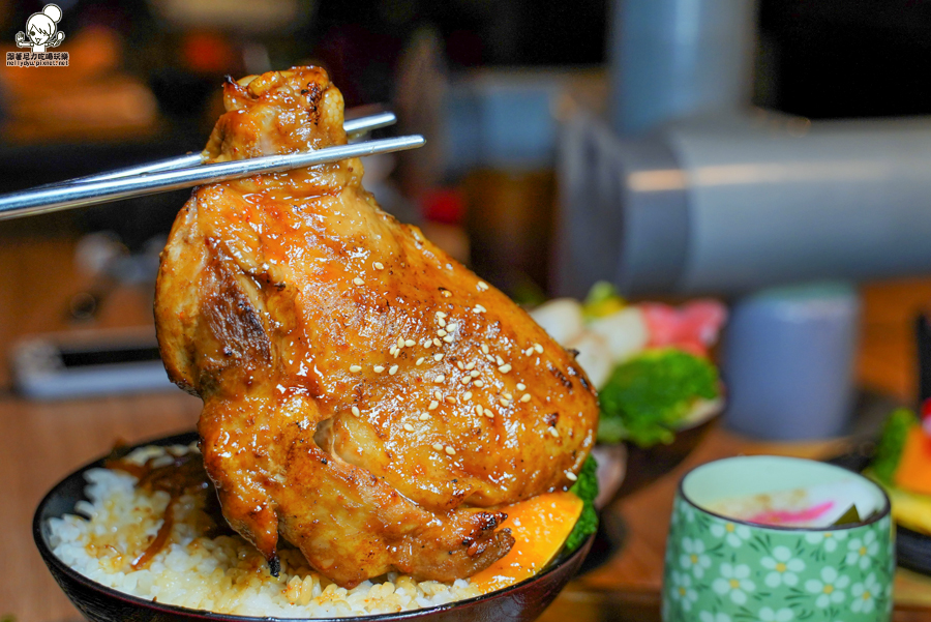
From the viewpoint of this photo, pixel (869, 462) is 0.508 m away.
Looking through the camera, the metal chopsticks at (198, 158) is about 0.345 m away.
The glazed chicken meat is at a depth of 0.334 m.
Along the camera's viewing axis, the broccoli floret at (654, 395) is 0.490 m out.
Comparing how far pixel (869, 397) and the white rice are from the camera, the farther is pixel (869, 397).
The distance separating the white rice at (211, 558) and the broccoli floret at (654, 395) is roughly 0.201 m.
